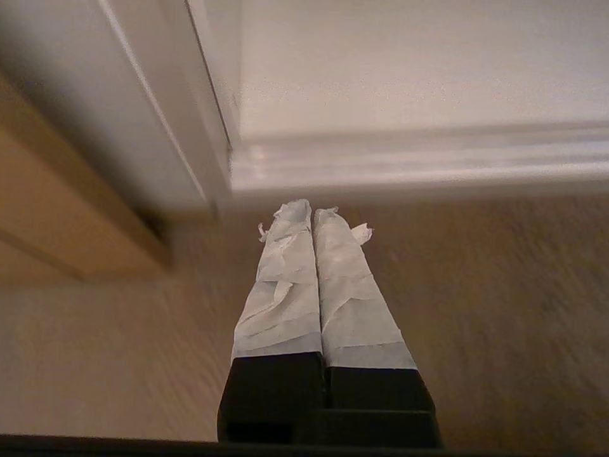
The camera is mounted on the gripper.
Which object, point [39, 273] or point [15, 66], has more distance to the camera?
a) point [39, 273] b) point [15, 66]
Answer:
a) point [39, 273]
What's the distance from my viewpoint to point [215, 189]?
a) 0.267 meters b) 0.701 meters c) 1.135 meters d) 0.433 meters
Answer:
b) 0.701 meters
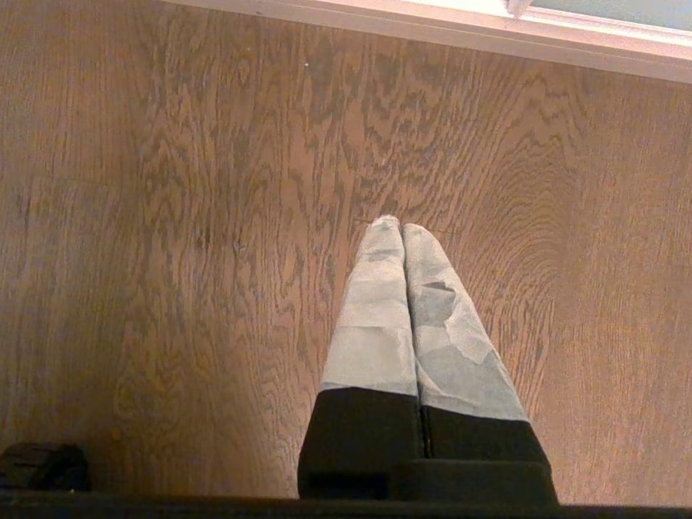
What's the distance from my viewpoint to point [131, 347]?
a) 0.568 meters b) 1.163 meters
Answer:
a) 0.568 meters
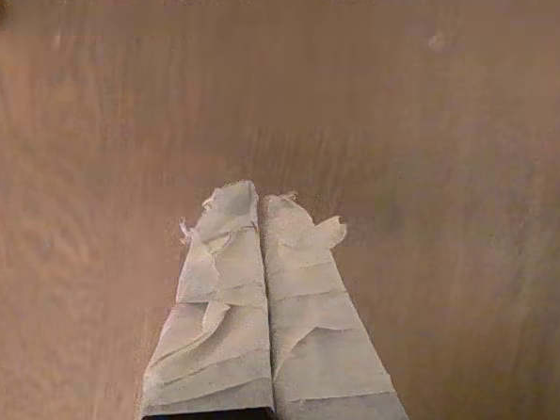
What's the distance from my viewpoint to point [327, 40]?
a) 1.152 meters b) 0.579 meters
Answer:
b) 0.579 meters
